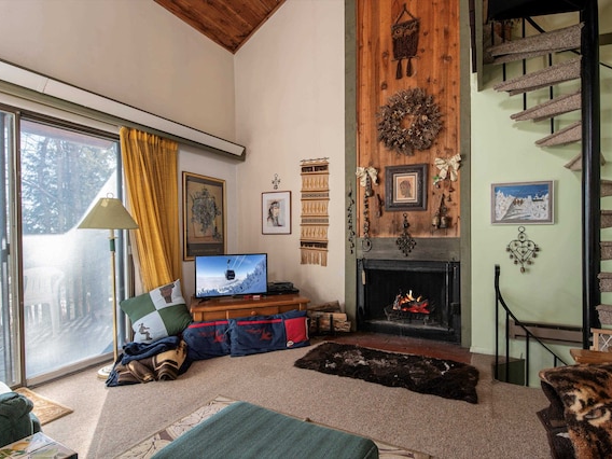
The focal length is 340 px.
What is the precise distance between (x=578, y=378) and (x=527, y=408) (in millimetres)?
1373

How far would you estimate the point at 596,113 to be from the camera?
7.54 ft

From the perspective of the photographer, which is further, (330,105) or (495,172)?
(330,105)

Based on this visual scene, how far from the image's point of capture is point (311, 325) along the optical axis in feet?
12.9

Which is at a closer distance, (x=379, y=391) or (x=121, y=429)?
(x=121, y=429)

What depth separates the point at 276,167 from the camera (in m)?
4.65

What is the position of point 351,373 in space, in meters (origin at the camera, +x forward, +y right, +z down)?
(2.88, 0.39, 1.23)

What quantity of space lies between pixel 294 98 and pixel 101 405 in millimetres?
3891

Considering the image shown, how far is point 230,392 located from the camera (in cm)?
260

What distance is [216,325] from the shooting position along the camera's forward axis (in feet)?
11.2

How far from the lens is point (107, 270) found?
3.35m

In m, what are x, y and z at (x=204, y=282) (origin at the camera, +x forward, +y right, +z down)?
(3.74, -1.12, 0.59)

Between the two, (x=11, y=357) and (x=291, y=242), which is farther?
(x=291, y=242)

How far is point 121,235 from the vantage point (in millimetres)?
3441

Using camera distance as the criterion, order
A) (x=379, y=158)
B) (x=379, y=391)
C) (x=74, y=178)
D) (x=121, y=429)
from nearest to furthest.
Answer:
(x=121, y=429), (x=379, y=391), (x=74, y=178), (x=379, y=158)

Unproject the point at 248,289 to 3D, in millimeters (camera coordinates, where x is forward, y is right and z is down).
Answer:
(3890, -663, 689)

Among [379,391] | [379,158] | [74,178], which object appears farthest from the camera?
[379,158]

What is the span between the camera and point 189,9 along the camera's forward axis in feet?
13.1

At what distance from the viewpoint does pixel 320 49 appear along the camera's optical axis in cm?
432

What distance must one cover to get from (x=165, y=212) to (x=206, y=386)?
191cm

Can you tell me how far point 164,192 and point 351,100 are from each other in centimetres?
245

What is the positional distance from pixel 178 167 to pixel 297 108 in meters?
1.73

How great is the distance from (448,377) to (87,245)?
340 centimetres
